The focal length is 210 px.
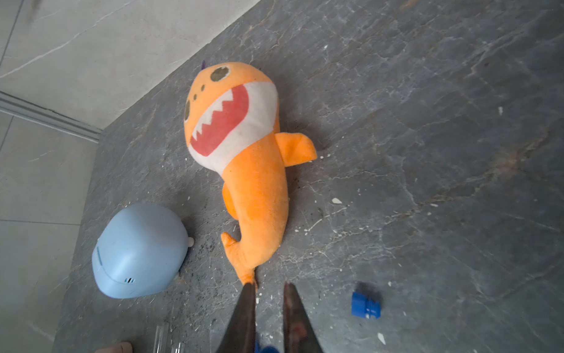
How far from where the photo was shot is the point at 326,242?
20.1cm

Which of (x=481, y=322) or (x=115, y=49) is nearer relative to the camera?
(x=481, y=322)

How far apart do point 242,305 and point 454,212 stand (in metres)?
0.166

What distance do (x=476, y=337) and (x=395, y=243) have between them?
0.066 metres

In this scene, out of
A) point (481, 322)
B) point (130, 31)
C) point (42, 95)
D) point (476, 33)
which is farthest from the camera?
point (42, 95)

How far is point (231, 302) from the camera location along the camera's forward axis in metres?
0.240

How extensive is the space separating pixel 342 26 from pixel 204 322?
376 mm

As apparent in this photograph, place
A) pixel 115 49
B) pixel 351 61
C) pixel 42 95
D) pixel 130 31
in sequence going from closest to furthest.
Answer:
pixel 351 61 < pixel 130 31 < pixel 115 49 < pixel 42 95

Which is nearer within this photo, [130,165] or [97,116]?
[130,165]

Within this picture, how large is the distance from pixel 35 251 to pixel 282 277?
72.0 centimetres

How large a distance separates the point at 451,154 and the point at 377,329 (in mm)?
141

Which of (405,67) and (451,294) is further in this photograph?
(405,67)

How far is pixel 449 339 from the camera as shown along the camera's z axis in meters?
0.146

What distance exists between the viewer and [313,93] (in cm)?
24.8

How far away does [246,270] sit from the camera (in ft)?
0.718

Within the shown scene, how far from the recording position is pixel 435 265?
158 millimetres

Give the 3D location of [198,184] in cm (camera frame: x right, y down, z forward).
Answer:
(-13.3, 1.2, 32.1)

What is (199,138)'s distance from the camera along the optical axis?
0.676ft

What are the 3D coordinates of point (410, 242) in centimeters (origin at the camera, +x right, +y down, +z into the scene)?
(10.1, 4.9, 16.9)

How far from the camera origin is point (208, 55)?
0.393m

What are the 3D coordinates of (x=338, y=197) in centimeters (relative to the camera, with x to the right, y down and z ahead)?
(5.5, 1.9, 20.5)

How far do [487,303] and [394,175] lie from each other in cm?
9.6

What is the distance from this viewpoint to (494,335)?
13.7 centimetres
